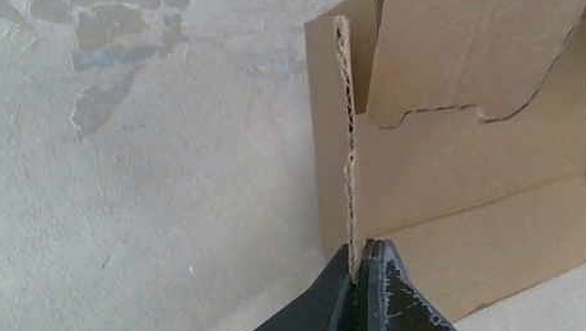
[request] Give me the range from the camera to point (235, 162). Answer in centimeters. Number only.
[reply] 24.1
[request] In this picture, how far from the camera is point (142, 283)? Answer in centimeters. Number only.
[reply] 21.1
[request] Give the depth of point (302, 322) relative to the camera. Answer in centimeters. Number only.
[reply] 9.5
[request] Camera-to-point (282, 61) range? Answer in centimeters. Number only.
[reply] 27.0
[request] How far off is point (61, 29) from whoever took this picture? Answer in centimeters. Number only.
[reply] 24.4
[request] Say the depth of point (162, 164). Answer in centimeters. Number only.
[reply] 23.2
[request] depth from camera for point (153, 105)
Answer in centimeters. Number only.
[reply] 24.2
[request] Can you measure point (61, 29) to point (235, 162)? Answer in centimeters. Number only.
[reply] 8.8
